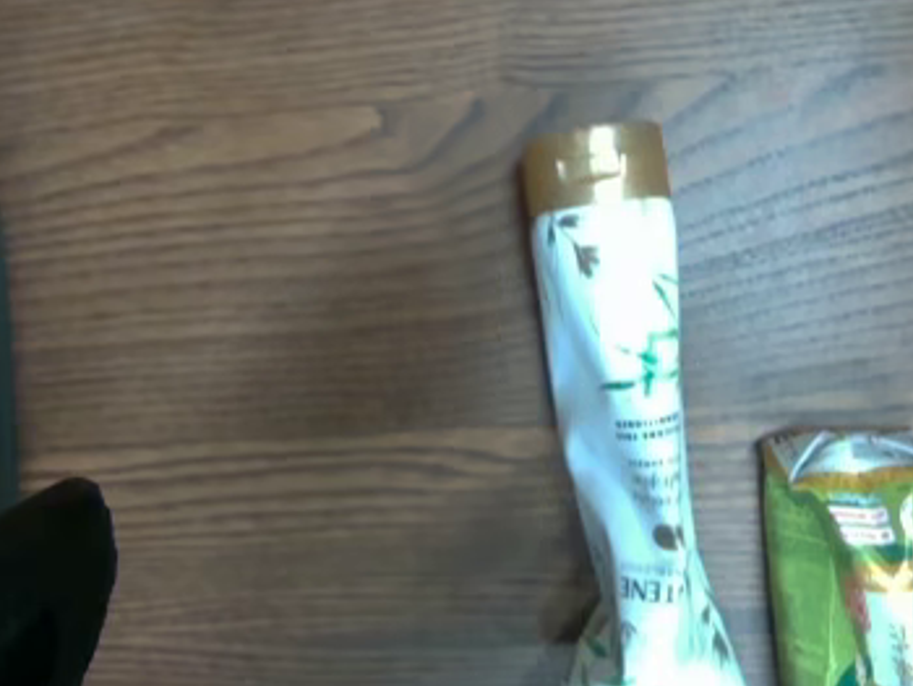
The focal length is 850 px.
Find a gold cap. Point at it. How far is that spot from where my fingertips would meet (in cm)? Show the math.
Where the fingertips would meet: at (532, 530), depth ~ 9.5 cm
Gold cap: at (598, 163), depth ~ 26.8 cm
Forward = object depth - fingertip depth = 26.8 - 9.5 = 17.3 cm
Right of the fingertips ~ 1.9 cm
Down from the fingertips ~ -5.5 cm
Straight-line distance = sqrt(forward**2 + right**2 + down**2) = sqrt(17.3**2 + 1.9**2 + (-5.5)**2) = 18.3 cm
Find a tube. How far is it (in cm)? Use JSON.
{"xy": [656, 648], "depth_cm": 24.8}
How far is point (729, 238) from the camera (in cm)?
30.9
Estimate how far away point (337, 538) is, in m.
0.313
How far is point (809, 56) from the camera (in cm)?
31.1
